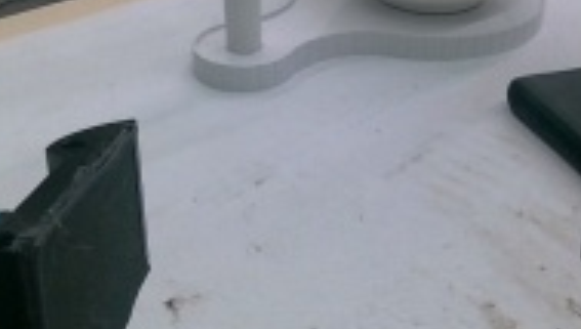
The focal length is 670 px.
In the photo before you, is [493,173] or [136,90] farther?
[136,90]

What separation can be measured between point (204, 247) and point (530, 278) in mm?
125

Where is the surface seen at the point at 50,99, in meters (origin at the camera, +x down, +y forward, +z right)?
(-0.034, 0.352, -0.125)

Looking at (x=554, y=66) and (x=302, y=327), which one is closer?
(x=302, y=327)

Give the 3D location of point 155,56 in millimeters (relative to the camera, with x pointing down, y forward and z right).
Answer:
(-62, 389, -78)

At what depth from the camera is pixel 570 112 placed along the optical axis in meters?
0.308

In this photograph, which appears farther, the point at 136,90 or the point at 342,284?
the point at 136,90

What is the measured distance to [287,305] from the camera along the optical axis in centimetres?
24.0

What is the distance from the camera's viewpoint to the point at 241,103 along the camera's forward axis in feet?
1.142

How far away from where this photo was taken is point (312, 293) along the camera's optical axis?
244 millimetres

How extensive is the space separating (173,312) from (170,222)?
0.047 metres

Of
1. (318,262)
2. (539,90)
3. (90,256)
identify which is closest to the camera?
(90,256)

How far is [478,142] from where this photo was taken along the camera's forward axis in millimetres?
319

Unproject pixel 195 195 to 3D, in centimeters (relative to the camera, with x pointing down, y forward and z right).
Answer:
(1.3, 28.9, -4.1)

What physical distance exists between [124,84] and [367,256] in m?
0.177

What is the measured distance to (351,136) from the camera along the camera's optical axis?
32.4 cm

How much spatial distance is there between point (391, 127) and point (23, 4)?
1909 millimetres

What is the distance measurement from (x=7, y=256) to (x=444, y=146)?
0.880 ft

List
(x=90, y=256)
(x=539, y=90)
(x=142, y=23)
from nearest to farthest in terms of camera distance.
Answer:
(x=90, y=256)
(x=539, y=90)
(x=142, y=23)

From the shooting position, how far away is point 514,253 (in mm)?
260

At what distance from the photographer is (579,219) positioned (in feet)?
0.903

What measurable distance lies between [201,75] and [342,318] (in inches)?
7.01

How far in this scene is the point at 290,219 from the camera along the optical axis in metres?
0.277
